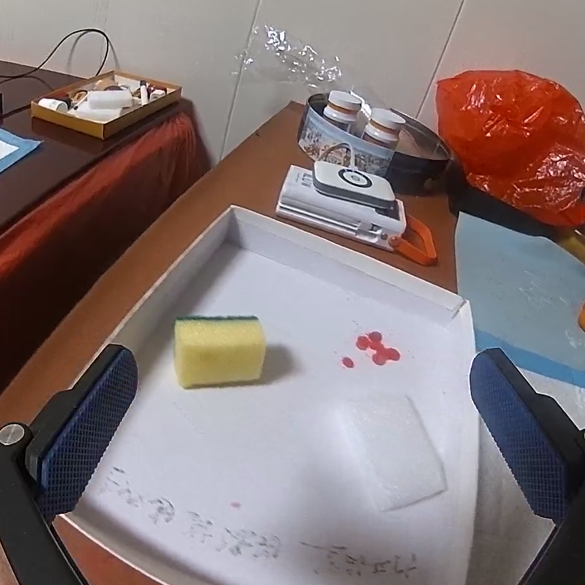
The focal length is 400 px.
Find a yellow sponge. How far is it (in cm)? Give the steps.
Position in the image: (215, 350)
Opposite edges: (174, 353), (265, 350)
Size in the image = sqrt((265 - 174)^2 + (353 - 350)^2) = 91 px
Physical size ≈ 6.0 cm
Depth = focal length * physical size / size in the image = 400 * 6.0 / 91 = 26.4 cm
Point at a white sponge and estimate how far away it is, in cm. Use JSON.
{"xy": [400, 465], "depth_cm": 23.4}
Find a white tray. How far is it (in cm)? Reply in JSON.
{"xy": [234, 495], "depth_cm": 20.8}
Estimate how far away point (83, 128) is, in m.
0.627
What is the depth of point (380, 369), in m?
0.323
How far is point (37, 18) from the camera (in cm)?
81.7
